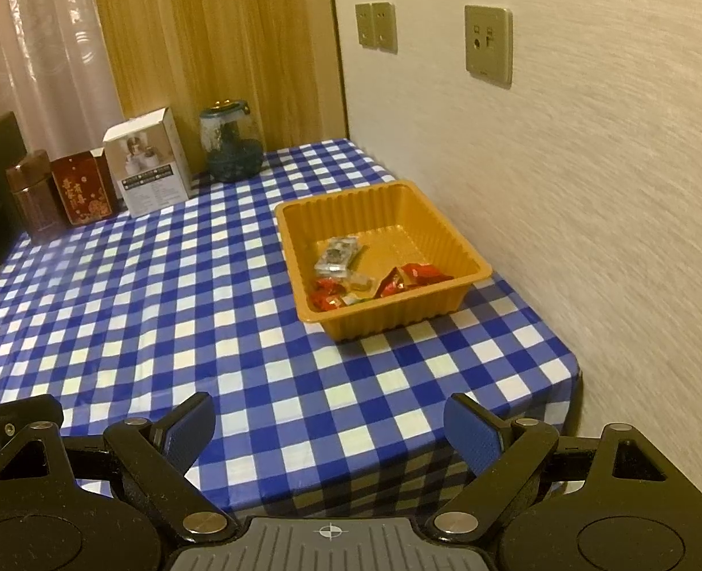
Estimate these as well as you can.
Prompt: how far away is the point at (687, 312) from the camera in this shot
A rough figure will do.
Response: The point at (687, 312) sits about 11 inches away.

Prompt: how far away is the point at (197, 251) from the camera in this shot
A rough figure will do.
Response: The point at (197, 251) sits about 27 inches away.

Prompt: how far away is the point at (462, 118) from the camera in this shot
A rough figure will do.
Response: The point at (462, 118) sits about 21 inches away.

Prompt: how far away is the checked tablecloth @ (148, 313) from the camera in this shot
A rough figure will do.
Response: The checked tablecloth @ (148, 313) sits about 22 inches away.

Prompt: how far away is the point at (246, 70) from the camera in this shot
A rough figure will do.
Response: The point at (246, 70) sits about 34 inches away.

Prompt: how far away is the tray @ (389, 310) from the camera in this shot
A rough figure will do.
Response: The tray @ (389, 310) sits about 18 inches away.

